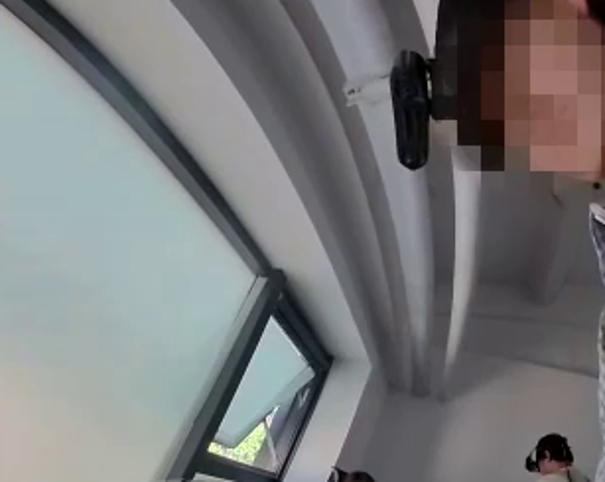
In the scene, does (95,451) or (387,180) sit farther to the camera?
(387,180)

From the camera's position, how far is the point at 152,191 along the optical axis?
89.7 cm

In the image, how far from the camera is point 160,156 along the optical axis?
90.4cm

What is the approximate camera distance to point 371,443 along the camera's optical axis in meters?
2.31

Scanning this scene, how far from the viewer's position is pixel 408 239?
123.3cm

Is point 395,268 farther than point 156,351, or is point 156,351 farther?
point 395,268

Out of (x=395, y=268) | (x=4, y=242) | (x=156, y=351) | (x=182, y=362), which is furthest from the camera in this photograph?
(x=395, y=268)

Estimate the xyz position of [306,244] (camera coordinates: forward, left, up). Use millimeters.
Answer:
(1142, -15, -14)

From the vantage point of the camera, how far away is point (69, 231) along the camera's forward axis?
0.64 metres

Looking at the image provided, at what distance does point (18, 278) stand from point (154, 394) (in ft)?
2.00

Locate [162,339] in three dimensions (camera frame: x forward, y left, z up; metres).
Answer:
(0.887, 0.462, -0.322)

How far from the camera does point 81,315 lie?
642 mm

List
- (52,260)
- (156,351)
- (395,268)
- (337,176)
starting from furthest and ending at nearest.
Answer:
1. (395,268)
2. (337,176)
3. (156,351)
4. (52,260)

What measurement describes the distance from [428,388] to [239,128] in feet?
7.92

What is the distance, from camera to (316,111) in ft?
3.25

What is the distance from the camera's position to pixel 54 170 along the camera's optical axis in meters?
0.61

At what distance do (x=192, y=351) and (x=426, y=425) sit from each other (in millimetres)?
2294

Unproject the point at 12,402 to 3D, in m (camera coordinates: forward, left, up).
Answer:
(0.423, 0.702, -0.368)

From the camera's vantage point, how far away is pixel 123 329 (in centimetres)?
75.7

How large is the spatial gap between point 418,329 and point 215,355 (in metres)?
1.16

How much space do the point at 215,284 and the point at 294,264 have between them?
0.34m

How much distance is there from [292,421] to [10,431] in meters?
1.60

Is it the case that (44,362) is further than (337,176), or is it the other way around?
(337,176)
